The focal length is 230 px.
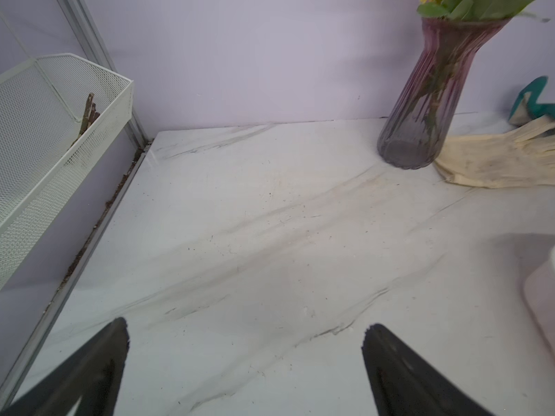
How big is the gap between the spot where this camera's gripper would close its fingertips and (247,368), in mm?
214

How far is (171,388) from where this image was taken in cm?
25.6

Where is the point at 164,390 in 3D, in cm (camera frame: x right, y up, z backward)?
(-12.8, -19.3, -25.4)

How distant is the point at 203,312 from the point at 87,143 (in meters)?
0.250

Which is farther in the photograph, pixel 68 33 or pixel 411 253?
pixel 68 33

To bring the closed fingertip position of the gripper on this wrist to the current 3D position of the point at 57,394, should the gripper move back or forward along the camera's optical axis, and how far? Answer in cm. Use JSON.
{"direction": "back", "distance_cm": 4.0}

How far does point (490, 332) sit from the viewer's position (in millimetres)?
291

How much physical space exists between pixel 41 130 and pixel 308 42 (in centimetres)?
47.1

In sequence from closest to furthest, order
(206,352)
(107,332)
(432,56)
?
(107,332)
(206,352)
(432,56)

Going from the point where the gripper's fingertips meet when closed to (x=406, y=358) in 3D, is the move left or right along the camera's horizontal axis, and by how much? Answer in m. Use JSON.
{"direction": "right", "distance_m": 0.050}

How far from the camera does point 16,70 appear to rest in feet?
0.902

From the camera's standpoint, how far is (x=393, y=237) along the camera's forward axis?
1.224ft

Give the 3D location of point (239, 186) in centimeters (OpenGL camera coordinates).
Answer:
(-7.7, 3.9, -45.1)

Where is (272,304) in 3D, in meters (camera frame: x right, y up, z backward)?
(-0.009, -0.119, -0.313)

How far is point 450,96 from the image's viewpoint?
0.375 meters

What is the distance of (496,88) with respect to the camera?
0.526m

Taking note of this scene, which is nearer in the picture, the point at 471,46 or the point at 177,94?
the point at 471,46

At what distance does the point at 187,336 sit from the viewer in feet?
0.947

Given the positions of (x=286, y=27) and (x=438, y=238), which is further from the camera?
(x=286, y=27)

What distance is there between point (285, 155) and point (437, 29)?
0.285m

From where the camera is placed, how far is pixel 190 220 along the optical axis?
0.403 m

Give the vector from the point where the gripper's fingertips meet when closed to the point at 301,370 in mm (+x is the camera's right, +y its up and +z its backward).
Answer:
(35, -121, -172)

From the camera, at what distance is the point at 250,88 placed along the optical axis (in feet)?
1.689

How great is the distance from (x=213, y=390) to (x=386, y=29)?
23.35 inches

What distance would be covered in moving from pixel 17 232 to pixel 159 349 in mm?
192

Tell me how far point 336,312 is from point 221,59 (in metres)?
0.482

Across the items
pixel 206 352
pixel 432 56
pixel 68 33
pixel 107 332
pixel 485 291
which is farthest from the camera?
pixel 68 33
